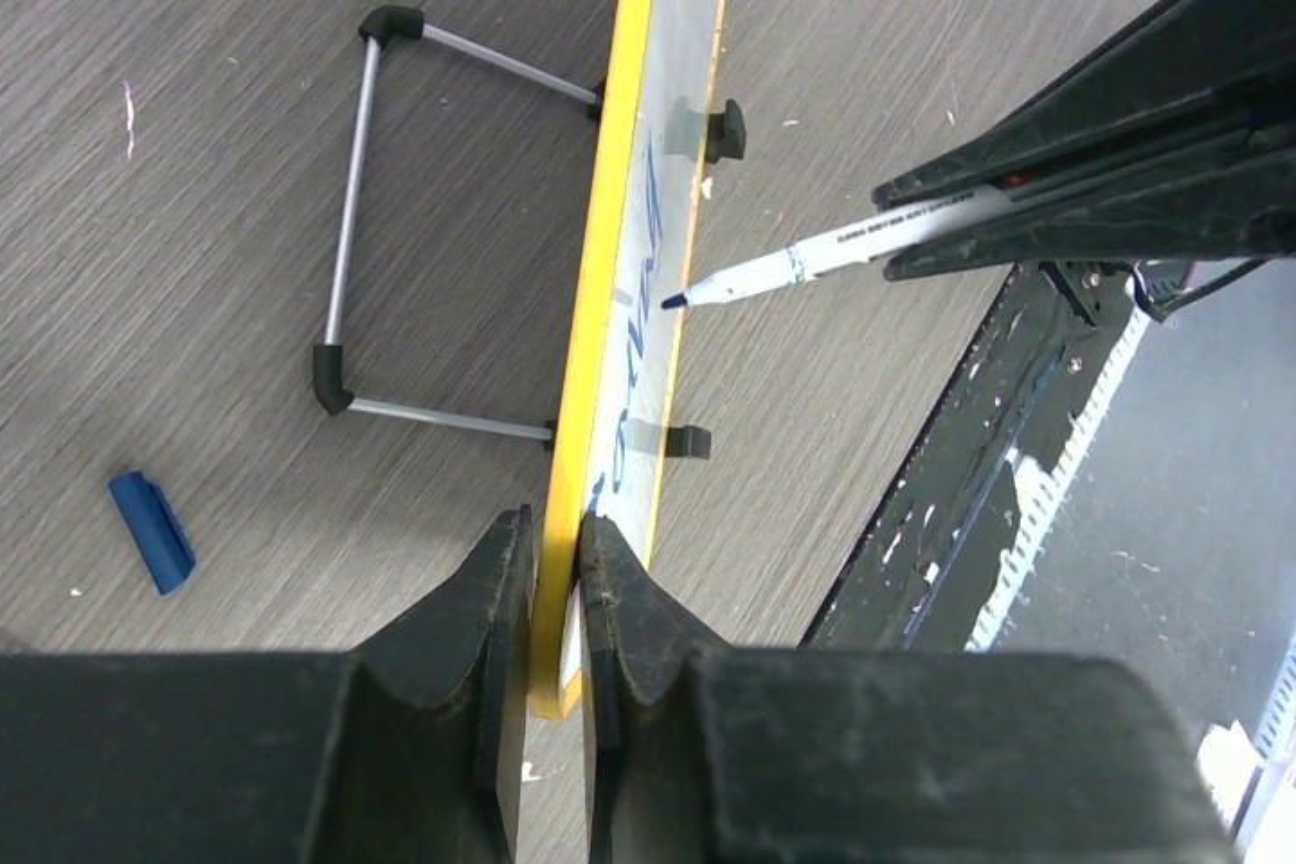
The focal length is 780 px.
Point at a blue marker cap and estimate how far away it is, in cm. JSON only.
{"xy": [141, 503], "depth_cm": 25.8}
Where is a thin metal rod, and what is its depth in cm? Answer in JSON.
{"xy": [432, 35], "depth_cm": 30.4}
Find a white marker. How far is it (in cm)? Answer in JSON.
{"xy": [926, 220], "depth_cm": 17.8}
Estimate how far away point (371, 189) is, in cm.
29.7
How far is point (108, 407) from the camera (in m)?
0.261
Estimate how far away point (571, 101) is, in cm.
33.5
